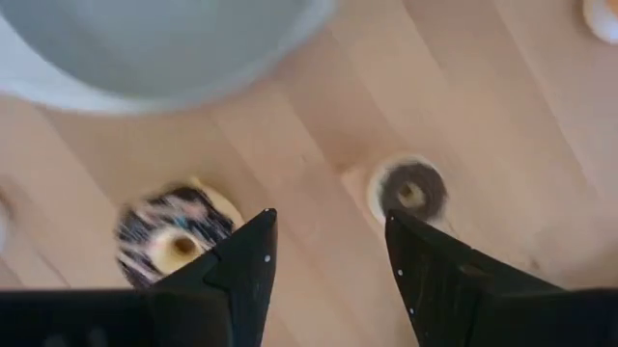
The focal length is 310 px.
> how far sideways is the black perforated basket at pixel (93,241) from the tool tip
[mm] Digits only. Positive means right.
not in the image
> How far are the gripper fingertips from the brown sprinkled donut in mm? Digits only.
127
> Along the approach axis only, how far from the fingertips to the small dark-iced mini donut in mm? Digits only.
79
